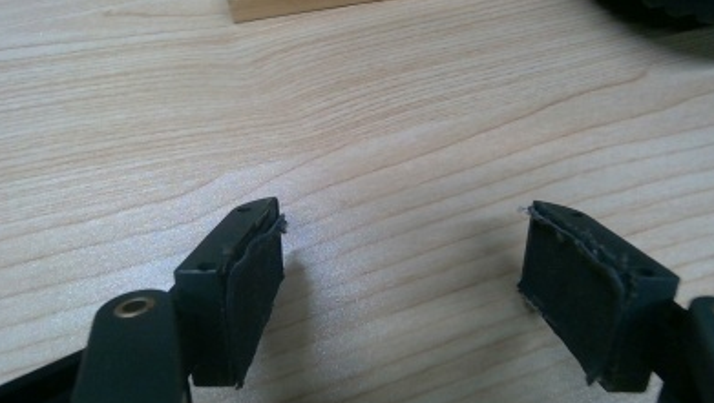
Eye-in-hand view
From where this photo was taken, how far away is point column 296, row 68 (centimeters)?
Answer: 14.8
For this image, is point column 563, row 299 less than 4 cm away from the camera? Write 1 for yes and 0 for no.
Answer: 0
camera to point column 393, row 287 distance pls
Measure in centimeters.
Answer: 10.6
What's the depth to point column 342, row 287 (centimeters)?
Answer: 10.6
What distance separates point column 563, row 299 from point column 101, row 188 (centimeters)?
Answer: 13.0
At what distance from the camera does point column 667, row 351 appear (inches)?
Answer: 2.4
